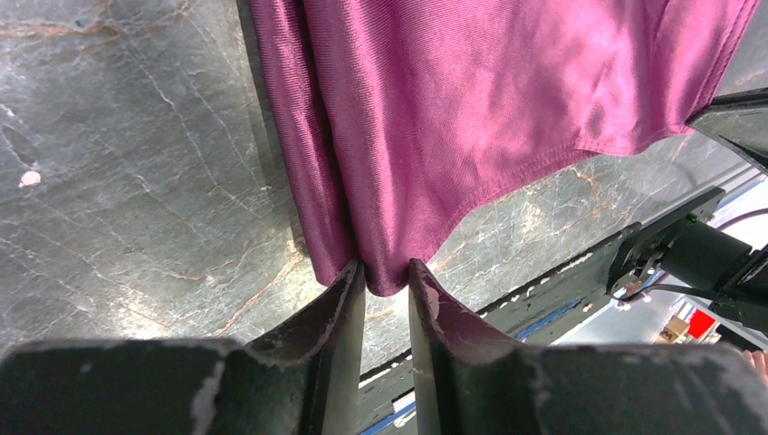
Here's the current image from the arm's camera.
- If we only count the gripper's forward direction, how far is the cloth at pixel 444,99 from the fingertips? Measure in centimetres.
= 5.2
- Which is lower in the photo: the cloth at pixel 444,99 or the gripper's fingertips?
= the gripper's fingertips
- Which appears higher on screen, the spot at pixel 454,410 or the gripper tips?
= the gripper tips
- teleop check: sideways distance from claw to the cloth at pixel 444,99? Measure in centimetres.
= right by 2.3
